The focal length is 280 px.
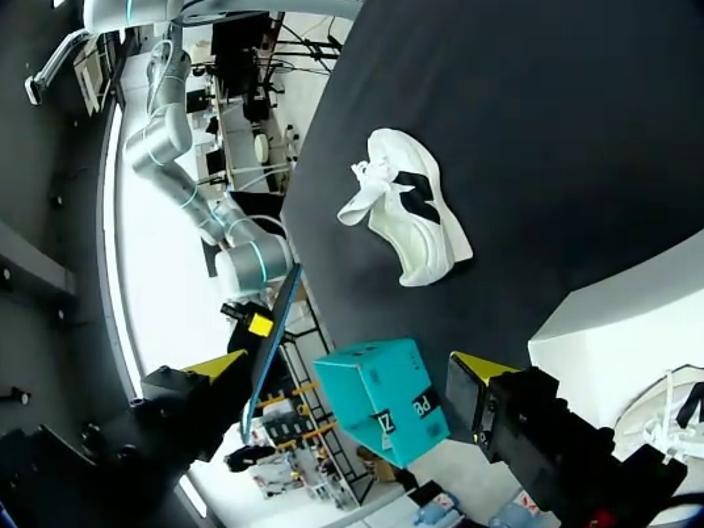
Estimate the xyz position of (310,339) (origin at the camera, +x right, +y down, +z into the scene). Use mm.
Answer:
(-523, 964, 3420)

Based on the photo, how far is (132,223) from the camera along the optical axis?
112.23 inches

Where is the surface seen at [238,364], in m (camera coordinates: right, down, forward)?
(-0.042, 0.038, 0.093)

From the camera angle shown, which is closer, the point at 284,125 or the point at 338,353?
the point at 338,353

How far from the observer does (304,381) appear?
3.23 meters

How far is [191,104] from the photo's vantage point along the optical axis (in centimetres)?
333.9

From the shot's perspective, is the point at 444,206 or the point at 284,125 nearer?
the point at 444,206

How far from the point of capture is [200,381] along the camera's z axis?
70 millimetres

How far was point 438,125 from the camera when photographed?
0.40 metres

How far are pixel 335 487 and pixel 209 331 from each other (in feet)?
8.10

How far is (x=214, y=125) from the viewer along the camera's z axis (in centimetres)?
334.6

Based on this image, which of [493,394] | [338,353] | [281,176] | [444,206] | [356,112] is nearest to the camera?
[493,394]

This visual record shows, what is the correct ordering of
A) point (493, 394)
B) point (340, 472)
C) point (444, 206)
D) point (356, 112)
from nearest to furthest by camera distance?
1. point (493, 394)
2. point (444, 206)
3. point (356, 112)
4. point (340, 472)

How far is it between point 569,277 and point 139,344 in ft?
12.37

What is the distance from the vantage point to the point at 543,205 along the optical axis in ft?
0.94

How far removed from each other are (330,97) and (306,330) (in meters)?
3.09

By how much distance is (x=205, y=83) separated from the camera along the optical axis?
367.1 centimetres

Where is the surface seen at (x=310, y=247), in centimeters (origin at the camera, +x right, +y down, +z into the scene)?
(-16.0, -6.3, 106.3)

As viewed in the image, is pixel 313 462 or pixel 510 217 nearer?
pixel 510 217

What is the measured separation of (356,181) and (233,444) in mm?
3430

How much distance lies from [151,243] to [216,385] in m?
3.83

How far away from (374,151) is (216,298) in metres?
3.19

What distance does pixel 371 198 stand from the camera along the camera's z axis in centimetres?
39.6
